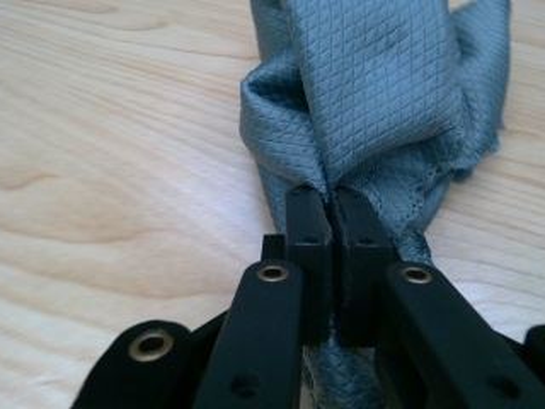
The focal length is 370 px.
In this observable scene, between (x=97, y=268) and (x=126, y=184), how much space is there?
3.3cm

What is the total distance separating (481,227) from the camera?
121 mm

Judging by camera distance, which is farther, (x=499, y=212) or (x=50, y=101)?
(x=50, y=101)

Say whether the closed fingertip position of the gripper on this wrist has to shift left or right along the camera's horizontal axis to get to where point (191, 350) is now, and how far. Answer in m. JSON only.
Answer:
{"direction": "left", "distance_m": 0.028}

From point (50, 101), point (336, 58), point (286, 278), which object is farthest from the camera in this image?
point (50, 101)

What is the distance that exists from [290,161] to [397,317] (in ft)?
0.18

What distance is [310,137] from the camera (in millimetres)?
103

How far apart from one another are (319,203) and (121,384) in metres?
0.06

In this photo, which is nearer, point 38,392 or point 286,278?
point 286,278

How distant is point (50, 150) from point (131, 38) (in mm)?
73

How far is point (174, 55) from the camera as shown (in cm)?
17.9

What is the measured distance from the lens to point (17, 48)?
0.19m

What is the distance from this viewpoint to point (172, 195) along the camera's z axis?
5.47 inches

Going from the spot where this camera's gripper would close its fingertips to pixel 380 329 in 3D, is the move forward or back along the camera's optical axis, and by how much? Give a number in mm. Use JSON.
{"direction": "back", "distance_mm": 36}

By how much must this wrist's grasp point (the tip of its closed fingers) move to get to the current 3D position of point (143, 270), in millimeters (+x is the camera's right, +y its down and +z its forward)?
(-57, 15, 13)

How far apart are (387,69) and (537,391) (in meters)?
0.08

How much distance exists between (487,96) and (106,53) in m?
0.17

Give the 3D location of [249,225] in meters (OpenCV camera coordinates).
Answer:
(-0.008, 0.007, 0.130)

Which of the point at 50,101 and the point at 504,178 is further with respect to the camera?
the point at 50,101

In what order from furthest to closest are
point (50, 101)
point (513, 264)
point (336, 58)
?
point (50, 101)
point (513, 264)
point (336, 58)

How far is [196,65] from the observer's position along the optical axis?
0.17 m

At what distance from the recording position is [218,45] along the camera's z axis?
0.18m

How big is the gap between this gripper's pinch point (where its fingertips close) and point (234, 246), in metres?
0.03

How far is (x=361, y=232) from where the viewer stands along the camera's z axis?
7.9cm

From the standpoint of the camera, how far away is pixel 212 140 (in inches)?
5.93

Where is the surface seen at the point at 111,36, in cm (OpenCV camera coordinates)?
(-8.1, -8.5, 19.1)

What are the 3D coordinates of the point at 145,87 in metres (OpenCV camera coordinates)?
(-0.057, -0.053, 0.170)
